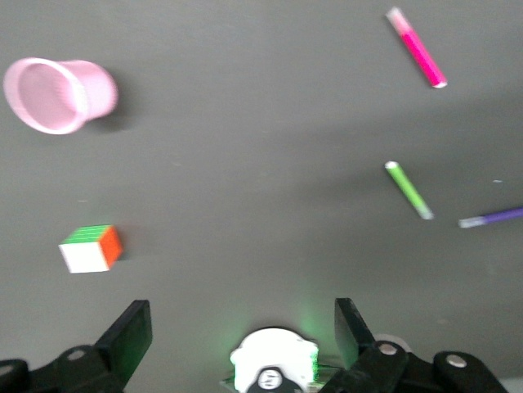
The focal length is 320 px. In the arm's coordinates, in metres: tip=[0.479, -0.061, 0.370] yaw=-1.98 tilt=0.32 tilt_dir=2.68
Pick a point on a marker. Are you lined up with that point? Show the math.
Marker: at (393, 167)
Spot straight below the gripper: (260, 145)
Error right in the picture: about 0.217 m
Error up in the picture: about -0.037 m
Picture right, in the arm's axes = (cos(yaw), sin(yaw)) = (cos(-1.98), sin(-1.98)) = (-0.398, -0.917)
Picture up, in the arm's axes = (-sin(yaw), cos(yaw)) = (0.917, -0.398)
Move = error right * picture right + error up * picture up = 0.217 * (-0.398, -0.917) + (-0.037) * (0.917, -0.398) = (-0.120, -0.184) m
Goal = tip + move = (0.479, -0.061) + (-0.120, -0.184) = (0.359, -0.245) m
Distance to move = sqrt((-0.120)^2 + (-0.184)^2) = 0.220 m
Lined up (within 0.02 m)? 0.220 >= 0.02, so no
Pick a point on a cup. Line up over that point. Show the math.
Cup: at (55, 96)
Spot straight below the gripper: (260, 145)
Error right in the picture: about -0.288 m
Error up in the picture: about 0.086 m
Picture right, in the arm's axes = (cos(yaw), sin(yaw)) = (cos(-1.98), sin(-1.98)) = (-0.398, -0.917)
Picture up, in the arm's axes = (-sin(yaw), cos(yaw)) = (0.917, -0.398)
Move = error right * picture right + error up * picture up = -0.288 * (-0.398, -0.917) + 0.086 * (0.917, -0.398) = (0.193, 0.230) m
Goal = tip + move = (0.479, -0.061) + (0.193, 0.230) = (0.672, 0.169) m
Distance to move = sqrt(0.193^2 + 0.230^2) = 0.300 m
Already lined up (within 0.02 m)? 0.300 >= 0.02, so no
